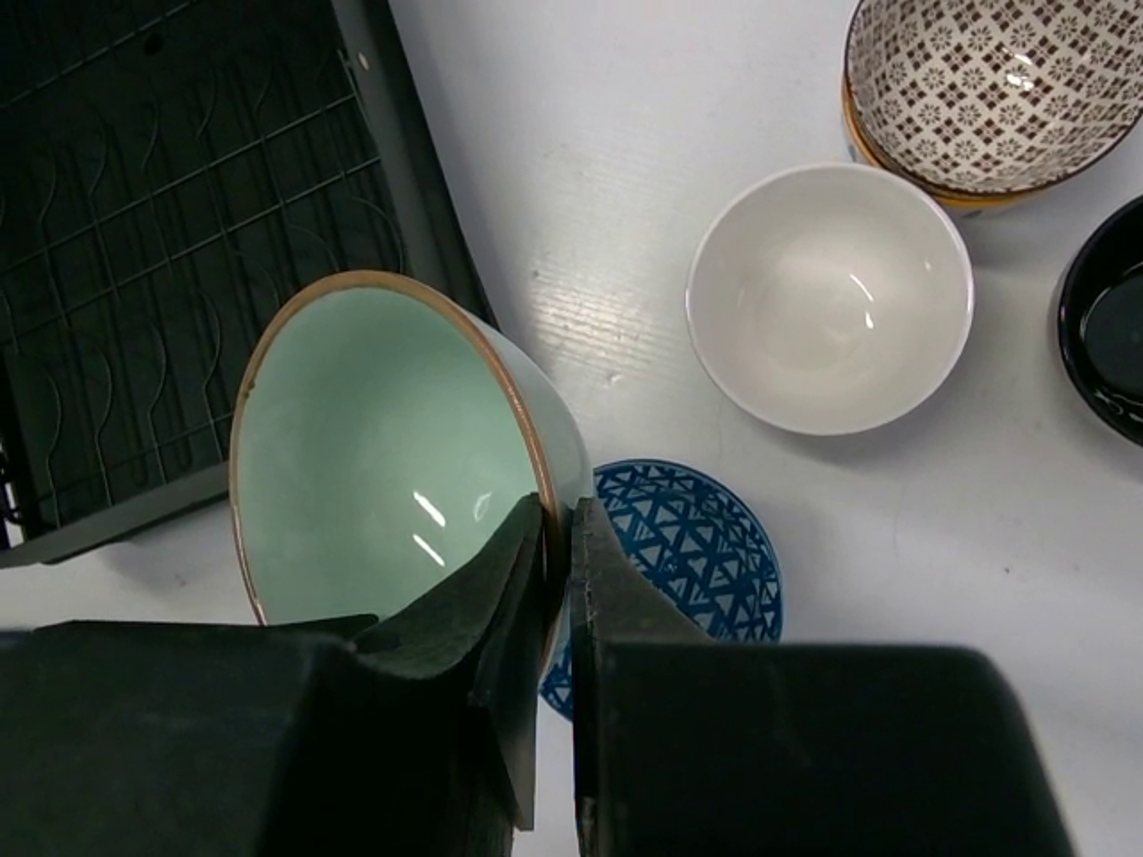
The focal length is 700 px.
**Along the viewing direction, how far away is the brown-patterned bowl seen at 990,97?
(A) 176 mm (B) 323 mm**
B

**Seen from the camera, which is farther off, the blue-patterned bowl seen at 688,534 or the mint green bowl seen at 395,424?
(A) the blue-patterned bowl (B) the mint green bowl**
A

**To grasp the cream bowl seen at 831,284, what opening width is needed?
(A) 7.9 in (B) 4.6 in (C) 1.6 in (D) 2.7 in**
B

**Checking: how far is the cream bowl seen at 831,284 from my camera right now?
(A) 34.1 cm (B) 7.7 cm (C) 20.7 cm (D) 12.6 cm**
A

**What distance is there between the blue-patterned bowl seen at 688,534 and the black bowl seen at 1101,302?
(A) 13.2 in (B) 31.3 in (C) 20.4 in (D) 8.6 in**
D

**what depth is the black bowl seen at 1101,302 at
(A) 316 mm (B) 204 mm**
A

